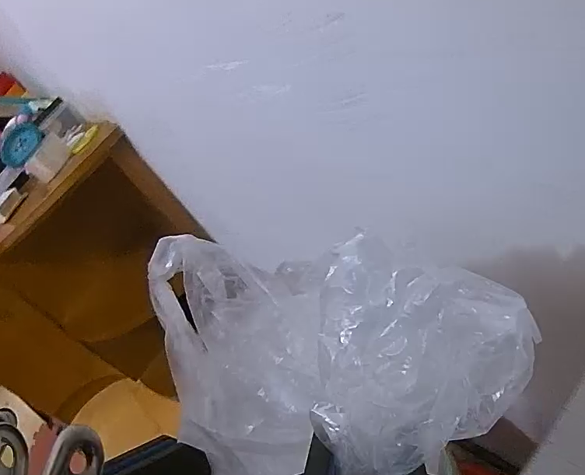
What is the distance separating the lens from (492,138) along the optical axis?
0.229 m

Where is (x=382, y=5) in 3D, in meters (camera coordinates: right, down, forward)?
(0.039, -0.116, 0.214)

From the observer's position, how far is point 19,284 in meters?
1.165

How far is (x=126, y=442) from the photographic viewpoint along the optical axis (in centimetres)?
144.8

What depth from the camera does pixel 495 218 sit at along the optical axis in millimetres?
276

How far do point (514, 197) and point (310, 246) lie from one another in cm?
35.9

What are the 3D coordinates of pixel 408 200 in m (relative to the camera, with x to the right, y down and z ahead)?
(0.083, -0.028, 0.340)

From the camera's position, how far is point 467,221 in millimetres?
302

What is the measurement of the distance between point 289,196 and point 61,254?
0.950 m

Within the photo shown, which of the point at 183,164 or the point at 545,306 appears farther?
the point at 183,164

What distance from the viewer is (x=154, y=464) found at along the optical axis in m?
0.168

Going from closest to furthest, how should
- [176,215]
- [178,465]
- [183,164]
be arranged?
[178,465] → [183,164] → [176,215]

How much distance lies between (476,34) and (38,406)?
1938mm

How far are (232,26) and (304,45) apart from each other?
0.072m

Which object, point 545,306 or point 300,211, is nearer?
point 545,306

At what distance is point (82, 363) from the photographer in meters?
1.616

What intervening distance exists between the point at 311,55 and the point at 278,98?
2.94 inches

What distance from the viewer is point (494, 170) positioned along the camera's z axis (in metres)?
0.246

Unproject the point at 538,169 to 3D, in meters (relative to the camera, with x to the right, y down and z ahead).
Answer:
(0.122, -0.038, 0.218)

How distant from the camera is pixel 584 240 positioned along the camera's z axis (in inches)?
8.95

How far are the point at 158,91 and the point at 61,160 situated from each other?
0.466 metres

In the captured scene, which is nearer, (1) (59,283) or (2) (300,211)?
(2) (300,211)

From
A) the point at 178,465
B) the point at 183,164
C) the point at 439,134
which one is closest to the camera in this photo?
the point at 178,465
